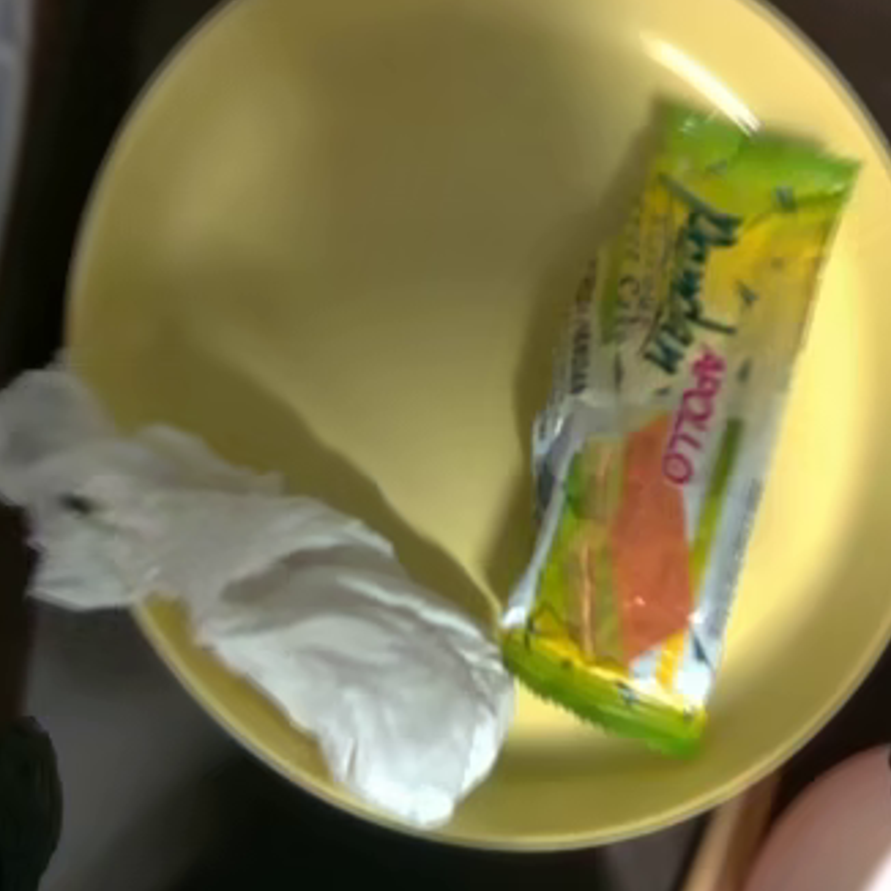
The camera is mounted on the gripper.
<question>Determine the axial distance between the fingertips and the plate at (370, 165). Measure in centimetres.</question>
<answer>11.8</answer>
<question>From the wrist camera view, is the plate on the gripper's left side?</question>
<answer>Yes</answer>
